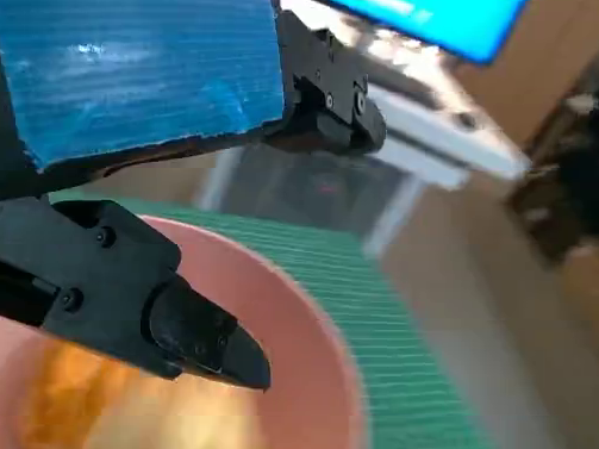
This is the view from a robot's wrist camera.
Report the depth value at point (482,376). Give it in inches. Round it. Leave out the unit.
69
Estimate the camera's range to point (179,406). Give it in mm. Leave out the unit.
209
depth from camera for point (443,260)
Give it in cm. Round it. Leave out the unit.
232
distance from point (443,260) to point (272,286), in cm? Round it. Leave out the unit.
216
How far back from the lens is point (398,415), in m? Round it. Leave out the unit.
0.36
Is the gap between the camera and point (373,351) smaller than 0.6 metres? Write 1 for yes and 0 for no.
1
